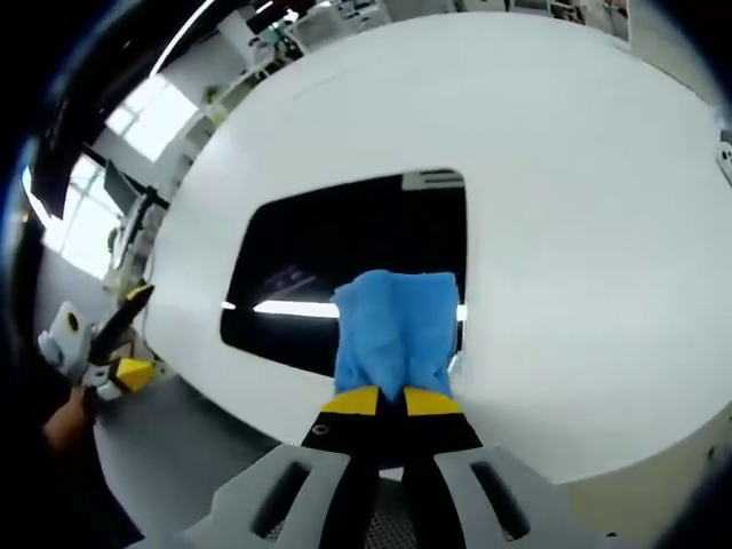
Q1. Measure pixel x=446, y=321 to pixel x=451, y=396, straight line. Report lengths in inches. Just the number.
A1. 1.5

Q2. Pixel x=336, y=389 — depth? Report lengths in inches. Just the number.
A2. 4.7

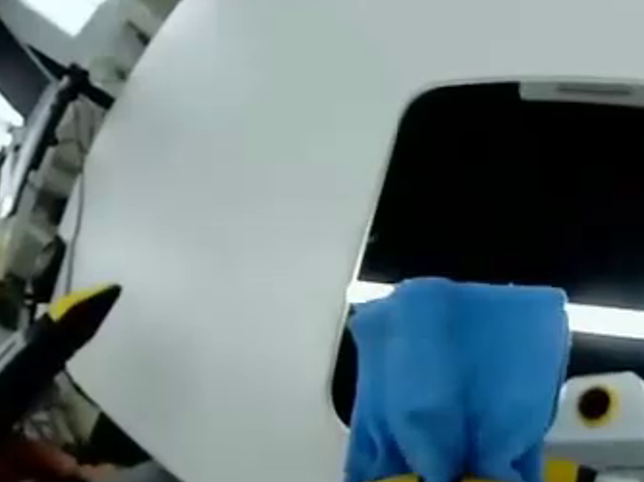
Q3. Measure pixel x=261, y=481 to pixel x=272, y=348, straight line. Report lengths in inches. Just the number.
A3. 2.6

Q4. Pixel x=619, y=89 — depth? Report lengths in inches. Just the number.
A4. 5.1

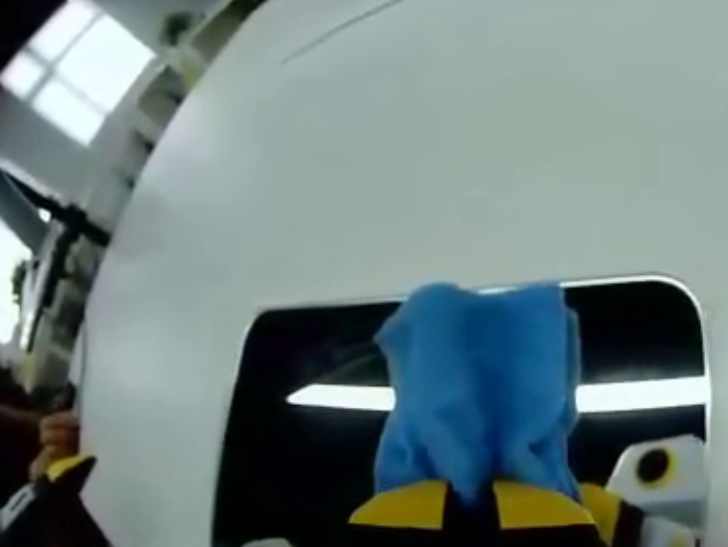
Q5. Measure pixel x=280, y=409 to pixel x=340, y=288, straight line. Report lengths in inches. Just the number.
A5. 2.8

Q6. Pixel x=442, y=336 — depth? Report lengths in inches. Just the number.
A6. 4.6

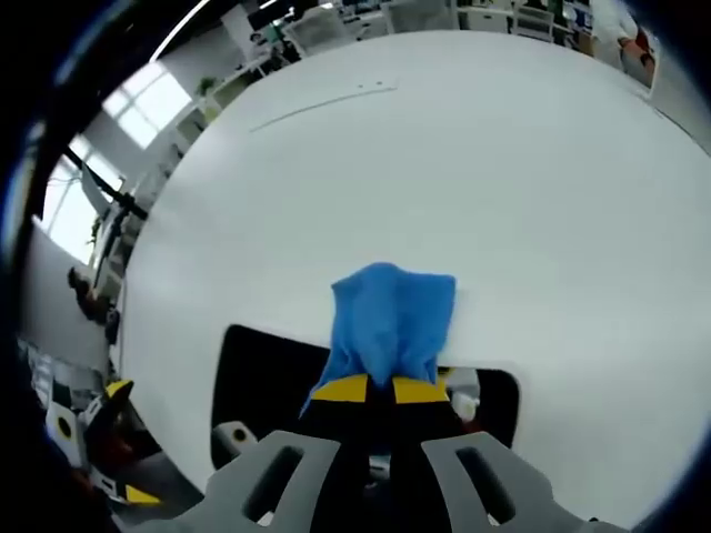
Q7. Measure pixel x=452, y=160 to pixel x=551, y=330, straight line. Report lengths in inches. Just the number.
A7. 6.5

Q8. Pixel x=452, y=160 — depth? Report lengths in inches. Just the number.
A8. 7.4

